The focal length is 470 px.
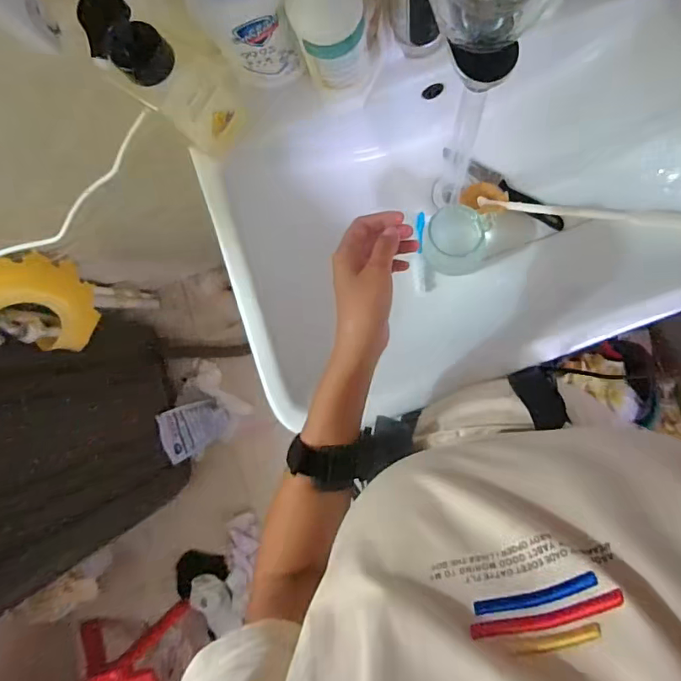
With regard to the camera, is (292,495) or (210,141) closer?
(292,495)

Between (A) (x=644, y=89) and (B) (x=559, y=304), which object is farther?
(B) (x=559, y=304)

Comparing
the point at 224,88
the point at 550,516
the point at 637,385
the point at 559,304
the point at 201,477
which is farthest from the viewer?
the point at 201,477

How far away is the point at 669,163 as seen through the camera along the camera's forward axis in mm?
498

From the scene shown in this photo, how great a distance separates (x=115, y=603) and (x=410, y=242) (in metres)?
1.336

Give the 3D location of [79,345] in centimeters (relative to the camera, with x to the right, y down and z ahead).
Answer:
(-51.9, -0.2, 101.4)

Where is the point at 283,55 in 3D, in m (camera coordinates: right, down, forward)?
(-0.059, -0.300, 0.462)

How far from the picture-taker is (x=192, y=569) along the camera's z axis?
1473 mm

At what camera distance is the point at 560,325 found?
0.628 meters

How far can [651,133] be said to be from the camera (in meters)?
0.503

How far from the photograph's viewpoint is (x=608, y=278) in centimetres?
58.1

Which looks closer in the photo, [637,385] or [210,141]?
[210,141]

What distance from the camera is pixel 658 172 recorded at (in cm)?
50.8

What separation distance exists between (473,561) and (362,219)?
0.285 meters

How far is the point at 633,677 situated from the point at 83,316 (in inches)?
41.38

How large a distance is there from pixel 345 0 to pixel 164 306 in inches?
48.64

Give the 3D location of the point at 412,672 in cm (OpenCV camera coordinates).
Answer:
(3.2, 13.5, 21.6)

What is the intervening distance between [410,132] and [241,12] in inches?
9.99

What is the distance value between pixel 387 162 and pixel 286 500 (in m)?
0.423

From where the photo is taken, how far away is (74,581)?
51.70 inches

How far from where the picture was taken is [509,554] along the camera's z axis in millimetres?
242

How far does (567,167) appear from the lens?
22.77 inches

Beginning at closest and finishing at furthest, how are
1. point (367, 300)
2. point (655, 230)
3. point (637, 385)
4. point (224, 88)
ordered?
point (367, 300), point (224, 88), point (655, 230), point (637, 385)
